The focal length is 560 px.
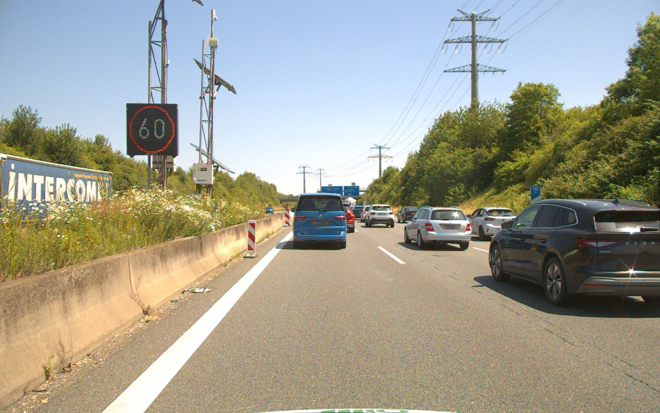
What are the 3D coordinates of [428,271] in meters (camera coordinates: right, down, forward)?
(2.15, 1.50, 12.88)

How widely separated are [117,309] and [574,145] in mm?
42378

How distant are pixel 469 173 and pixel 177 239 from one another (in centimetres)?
6201

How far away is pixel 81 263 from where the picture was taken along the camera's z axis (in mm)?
6515

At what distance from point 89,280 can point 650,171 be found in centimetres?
2921

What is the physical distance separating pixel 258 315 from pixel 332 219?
37.0 ft

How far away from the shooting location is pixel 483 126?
2938 inches

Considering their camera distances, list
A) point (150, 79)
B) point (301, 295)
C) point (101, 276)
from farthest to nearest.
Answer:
1. point (150, 79)
2. point (301, 295)
3. point (101, 276)

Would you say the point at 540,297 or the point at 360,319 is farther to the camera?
the point at 540,297

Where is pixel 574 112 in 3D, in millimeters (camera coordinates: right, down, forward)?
(23802, -8590, 55151)

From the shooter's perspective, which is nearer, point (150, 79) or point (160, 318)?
point (160, 318)

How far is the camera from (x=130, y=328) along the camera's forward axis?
675cm

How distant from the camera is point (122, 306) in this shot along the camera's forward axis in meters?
6.81

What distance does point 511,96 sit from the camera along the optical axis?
202ft

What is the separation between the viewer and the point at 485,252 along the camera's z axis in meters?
18.2

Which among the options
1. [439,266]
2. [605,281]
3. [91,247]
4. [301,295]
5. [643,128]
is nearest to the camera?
[91,247]

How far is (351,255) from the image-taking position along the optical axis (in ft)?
54.8

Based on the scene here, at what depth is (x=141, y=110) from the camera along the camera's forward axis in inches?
489

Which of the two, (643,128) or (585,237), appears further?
(643,128)

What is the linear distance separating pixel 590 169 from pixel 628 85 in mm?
13758

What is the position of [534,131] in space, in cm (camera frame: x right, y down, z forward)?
(2086, -710, 5808)

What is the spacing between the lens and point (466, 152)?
68.7 metres

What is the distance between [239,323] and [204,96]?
38.8 ft
